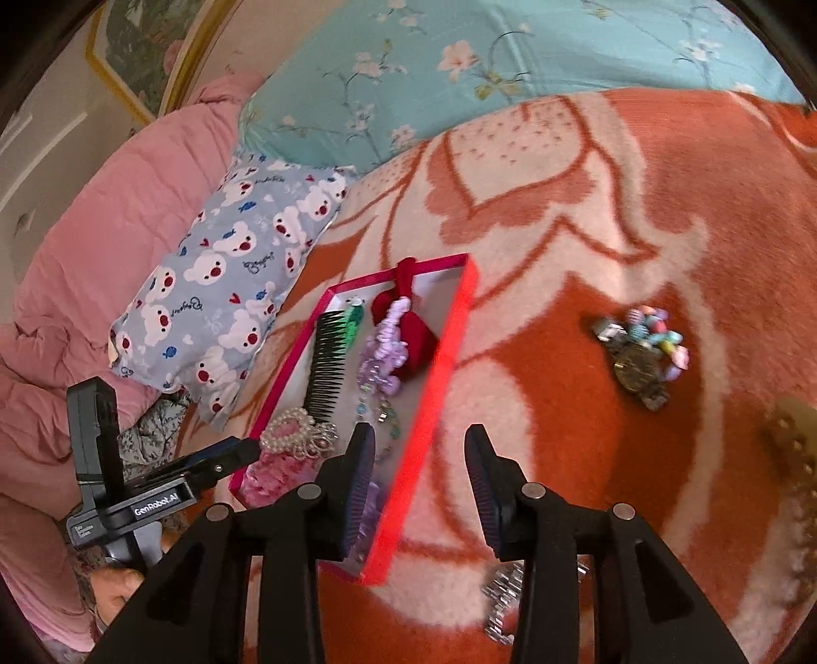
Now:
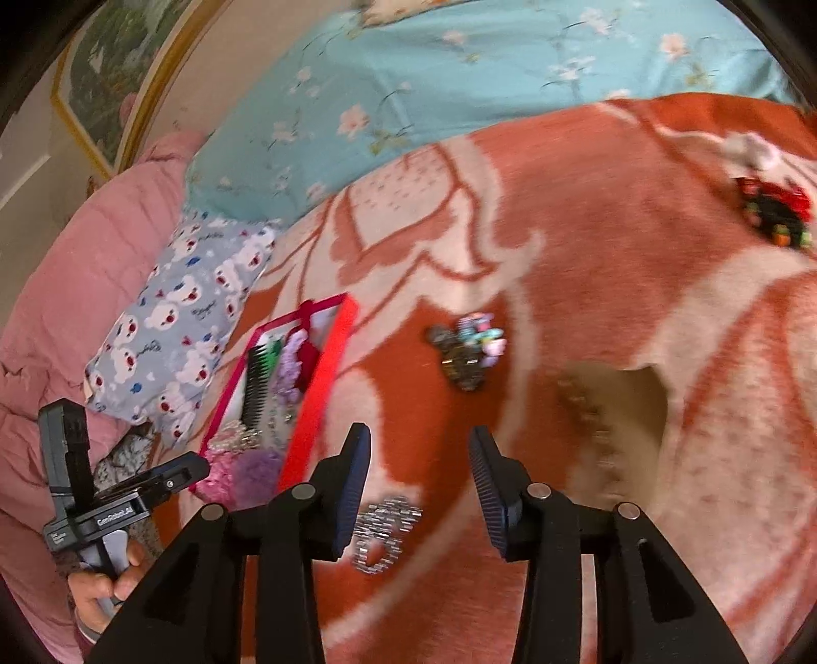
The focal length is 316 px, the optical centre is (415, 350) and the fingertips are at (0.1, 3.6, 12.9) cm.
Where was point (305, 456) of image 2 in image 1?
[416, 477]
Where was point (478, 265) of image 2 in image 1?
[633, 245]
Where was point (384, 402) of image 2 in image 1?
[534, 413]
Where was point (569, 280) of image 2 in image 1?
[748, 287]
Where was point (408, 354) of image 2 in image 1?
[563, 347]
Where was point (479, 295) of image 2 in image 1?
[642, 283]
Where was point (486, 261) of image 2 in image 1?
[644, 242]
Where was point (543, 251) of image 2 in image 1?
[710, 244]
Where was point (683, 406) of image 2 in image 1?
out of view
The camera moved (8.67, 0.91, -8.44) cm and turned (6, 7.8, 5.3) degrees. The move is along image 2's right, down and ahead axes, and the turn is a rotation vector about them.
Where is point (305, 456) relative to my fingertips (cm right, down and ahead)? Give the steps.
Match in image 1: (416, 477)
Lens distortion: too large to triangulate
Depth ≈ 27.8 cm
Right of the camera ≈ -10.5 cm
Down from the camera ≈ 10.2 cm
Offset = (right, down, depth) − fingertips = (-10.5, 10.2, 27.8) − (0.1, 3.6, 12.9) = (-10.6, 6.6, 14.9) cm
Is that point where the fingertips would close? no
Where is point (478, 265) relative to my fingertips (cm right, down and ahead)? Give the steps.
Match in image 1: (633, 245)
Lens distortion: too large to triangulate
Depth ≈ 34.4 cm
Right of the camera ≈ 7.1 cm
Down from the camera ≈ -9.6 cm
Offset = (right, down, depth) − fingertips = (7.1, -9.6, 34.4) − (0.1, 3.6, 12.9) = (7.0, -13.2, 21.5) cm
Is that point where the fingertips would close? no
